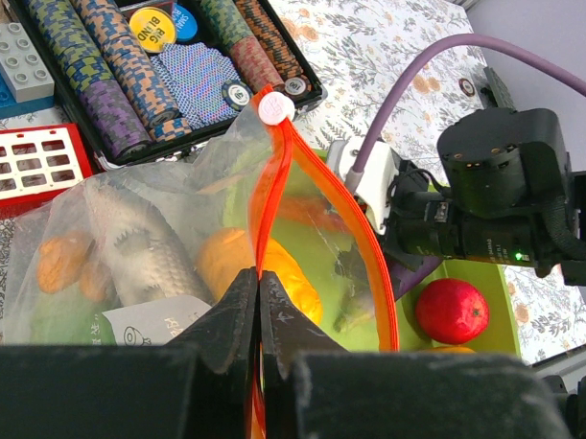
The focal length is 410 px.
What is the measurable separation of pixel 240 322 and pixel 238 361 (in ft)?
0.074

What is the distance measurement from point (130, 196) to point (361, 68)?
501 mm

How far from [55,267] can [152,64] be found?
23.9 cm

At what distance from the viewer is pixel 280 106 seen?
0.649ft

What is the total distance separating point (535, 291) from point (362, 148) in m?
0.524

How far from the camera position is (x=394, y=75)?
2.264 ft

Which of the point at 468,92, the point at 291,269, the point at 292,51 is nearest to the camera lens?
the point at 291,269

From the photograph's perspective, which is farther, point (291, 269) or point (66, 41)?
point (66, 41)

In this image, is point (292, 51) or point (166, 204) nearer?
point (166, 204)

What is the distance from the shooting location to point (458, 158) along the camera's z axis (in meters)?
0.269

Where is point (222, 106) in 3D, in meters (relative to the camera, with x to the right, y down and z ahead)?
(-0.077, -0.121, 0.442)

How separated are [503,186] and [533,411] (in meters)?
0.268

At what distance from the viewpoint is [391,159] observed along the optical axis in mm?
365

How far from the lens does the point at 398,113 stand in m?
0.657

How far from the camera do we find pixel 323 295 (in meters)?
0.245

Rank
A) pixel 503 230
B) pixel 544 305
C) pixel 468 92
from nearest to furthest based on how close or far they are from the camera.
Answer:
pixel 503 230, pixel 544 305, pixel 468 92

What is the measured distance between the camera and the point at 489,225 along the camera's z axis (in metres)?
0.309

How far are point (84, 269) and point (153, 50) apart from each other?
0.959ft

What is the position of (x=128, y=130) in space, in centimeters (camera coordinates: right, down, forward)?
(-14.6, -7.8, 35.4)

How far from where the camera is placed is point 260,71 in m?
0.470

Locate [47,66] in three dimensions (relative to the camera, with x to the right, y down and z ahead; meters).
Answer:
(-0.216, -0.135, 0.348)

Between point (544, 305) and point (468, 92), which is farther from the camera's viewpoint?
point (468, 92)

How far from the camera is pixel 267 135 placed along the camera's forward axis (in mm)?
198
